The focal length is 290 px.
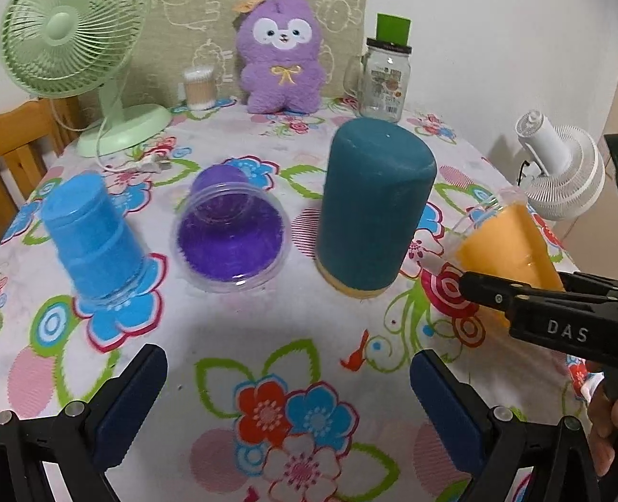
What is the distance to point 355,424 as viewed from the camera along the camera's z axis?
14.4 cm

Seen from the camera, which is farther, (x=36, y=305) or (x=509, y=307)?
(x=36, y=305)

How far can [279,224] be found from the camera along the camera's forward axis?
0.19m

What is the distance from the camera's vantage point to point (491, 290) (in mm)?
148

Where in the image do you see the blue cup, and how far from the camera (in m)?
(102, 235), 0.158 m

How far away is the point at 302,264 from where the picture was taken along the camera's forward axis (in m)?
0.22

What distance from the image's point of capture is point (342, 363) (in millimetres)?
170

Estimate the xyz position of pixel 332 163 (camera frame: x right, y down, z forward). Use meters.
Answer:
(0.013, -0.048, 0.158)

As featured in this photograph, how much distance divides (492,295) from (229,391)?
0.16m

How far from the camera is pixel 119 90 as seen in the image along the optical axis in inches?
13.44

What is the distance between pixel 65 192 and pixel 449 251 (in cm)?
31.3

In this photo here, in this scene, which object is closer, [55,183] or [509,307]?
[509,307]

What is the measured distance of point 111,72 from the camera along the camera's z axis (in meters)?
0.26

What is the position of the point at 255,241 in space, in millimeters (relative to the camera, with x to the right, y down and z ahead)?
(-40, -7, 220)

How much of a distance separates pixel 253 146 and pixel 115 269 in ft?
0.78

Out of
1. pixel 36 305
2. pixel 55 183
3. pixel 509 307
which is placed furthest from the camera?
pixel 55 183

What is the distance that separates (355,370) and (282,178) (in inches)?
8.19

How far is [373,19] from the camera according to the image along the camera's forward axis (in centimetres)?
42.4
